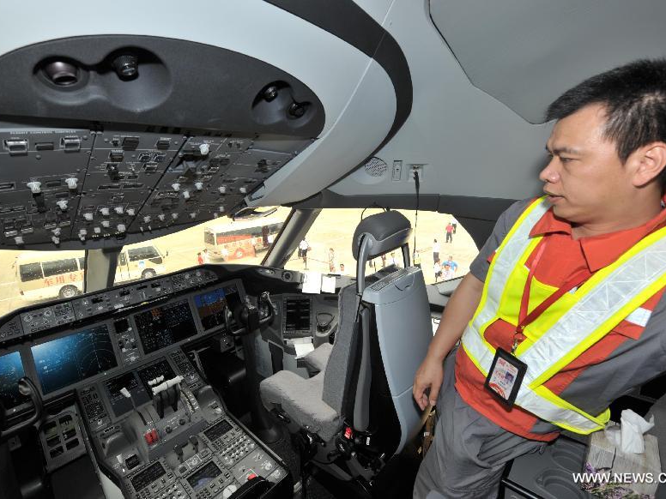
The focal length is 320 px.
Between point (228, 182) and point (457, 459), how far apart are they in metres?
1.99

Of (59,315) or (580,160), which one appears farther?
(59,315)

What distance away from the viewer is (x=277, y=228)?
159 inches

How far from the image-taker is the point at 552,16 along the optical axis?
3.89ft

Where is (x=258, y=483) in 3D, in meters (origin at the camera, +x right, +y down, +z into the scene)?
(-0.44, 1.38, 1.86)

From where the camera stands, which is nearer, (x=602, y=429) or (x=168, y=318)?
(x=602, y=429)

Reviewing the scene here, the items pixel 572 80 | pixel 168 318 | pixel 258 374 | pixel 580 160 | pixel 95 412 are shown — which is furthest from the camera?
pixel 258 374

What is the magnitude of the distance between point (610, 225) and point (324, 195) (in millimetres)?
2300

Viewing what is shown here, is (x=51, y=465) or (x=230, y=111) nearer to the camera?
(x=230, y=111)

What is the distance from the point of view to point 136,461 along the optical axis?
82.7 inches

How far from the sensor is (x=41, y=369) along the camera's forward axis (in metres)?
2.19

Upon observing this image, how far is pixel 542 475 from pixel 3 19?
2.00 m

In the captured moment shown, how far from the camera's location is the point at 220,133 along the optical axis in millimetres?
1475

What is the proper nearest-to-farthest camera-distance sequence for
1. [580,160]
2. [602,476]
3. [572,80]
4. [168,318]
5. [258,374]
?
[580,160], [602,476], [572,80], [168,318], [258,374]

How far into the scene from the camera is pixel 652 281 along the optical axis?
0.86 m

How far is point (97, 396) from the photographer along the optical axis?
235 centimetres

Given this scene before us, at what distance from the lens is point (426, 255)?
2950 millimetres

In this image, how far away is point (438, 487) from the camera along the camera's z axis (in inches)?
50.3

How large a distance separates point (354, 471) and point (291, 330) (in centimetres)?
160

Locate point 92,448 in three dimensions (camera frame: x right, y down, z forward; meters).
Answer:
(-1.66, 1.38, 2.12)

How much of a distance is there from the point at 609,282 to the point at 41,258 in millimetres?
3585

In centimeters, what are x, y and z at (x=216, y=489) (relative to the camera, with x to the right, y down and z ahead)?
(-73, 150, 195)

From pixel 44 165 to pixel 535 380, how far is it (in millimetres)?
2053
